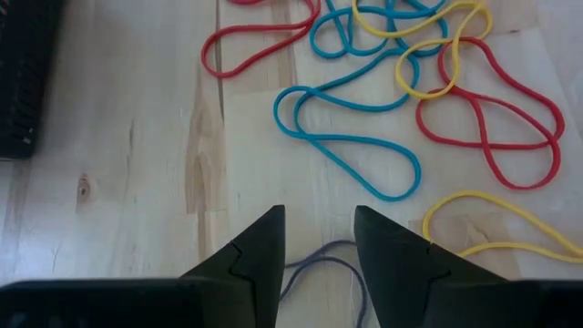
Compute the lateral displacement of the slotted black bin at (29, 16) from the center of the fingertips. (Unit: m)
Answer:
left 0.164 m
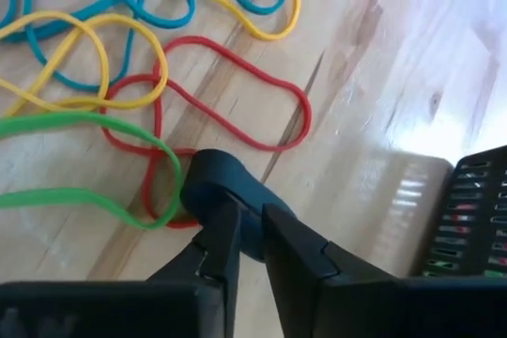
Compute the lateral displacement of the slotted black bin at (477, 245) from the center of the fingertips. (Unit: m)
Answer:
right 0.110 m
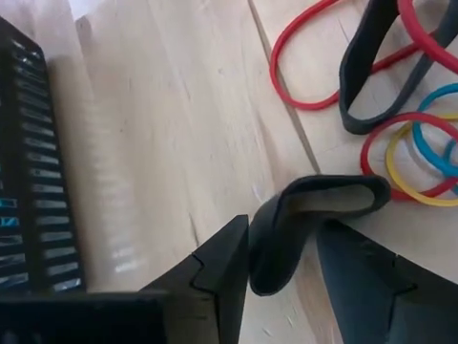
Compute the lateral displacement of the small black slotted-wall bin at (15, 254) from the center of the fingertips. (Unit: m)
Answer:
left 0.095 m
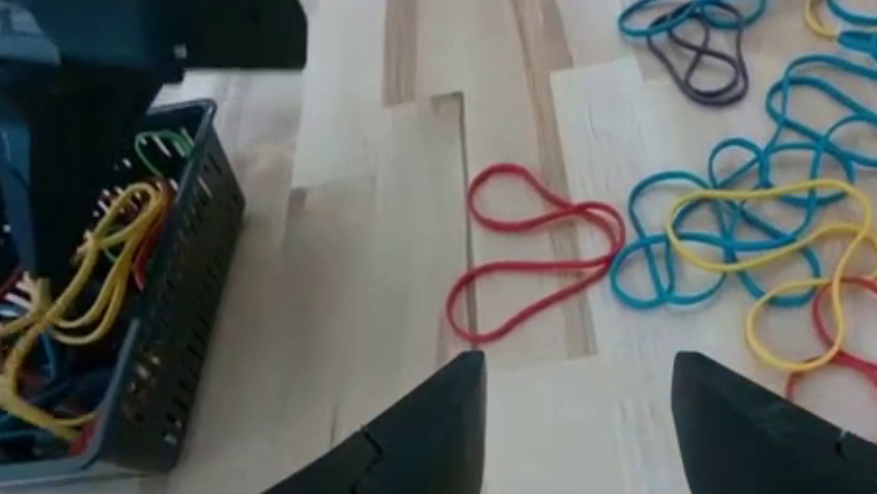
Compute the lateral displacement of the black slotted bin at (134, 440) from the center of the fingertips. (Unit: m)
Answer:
left 0.136 m
